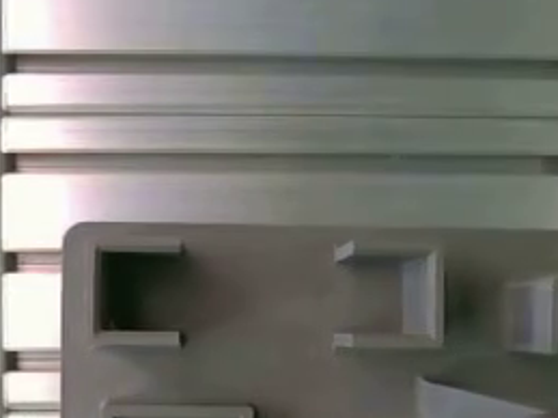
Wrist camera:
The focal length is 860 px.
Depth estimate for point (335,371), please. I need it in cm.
33.8 centimeters

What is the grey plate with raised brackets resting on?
A grooved silver metal surface

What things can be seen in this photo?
A grey plate with raised bracket-like walls and a silver metal surface with long grooves are in view.

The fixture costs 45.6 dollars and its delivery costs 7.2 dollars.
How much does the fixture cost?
The fixture costs 45.6 dollars.

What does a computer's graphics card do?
It processes and produces the images shown on the screen.

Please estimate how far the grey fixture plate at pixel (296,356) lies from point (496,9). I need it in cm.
16.5 centimeters

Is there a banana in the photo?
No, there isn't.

